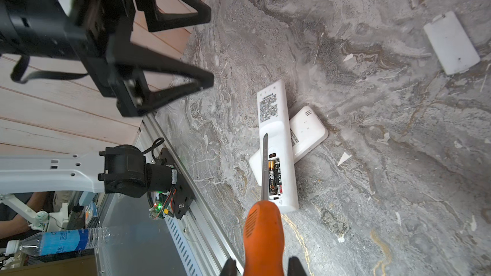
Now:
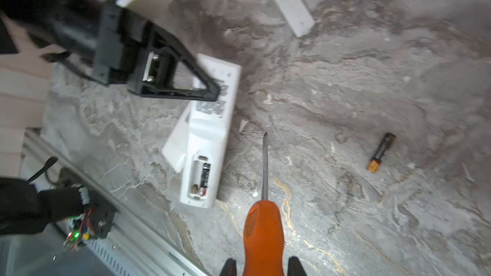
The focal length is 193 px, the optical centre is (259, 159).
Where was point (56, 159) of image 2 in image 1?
[163, 140]
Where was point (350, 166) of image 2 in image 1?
out of view
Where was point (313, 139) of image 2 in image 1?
[441, 203]
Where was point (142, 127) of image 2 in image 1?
[235, 132]
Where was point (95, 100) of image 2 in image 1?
[201, 99]
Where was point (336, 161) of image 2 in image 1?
[476, 244]
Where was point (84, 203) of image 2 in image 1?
[172, 182]
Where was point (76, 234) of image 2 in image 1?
[159, 206]
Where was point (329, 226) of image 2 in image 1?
out of view
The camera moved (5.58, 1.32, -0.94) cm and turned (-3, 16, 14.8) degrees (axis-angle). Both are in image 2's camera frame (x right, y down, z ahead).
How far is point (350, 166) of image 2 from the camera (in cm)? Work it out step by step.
Match in image 1: out of view, so can't triangulate
Estimated depth ≈ 22.5 cm
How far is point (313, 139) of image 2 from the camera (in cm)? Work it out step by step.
Match in image 1: (441, 203)
Lens distortion: small
Without the rotation = (441, 203) rotated by (3, -16, -14.8) degrees = (361, 153)
Shift in x = 361 − 313 = 48 px
Pixels from centre = 361 − 259 = 102 px
Depth = (focal length × move right − pixels from centre × move ahead) ÷ shift = (193 × 5.58 − 102 × (-0.94)) ÷ 48 = (1076.94 − (-95.88)) ÷ 48 = 1172.82 ÷ 48 = 24.4 cm
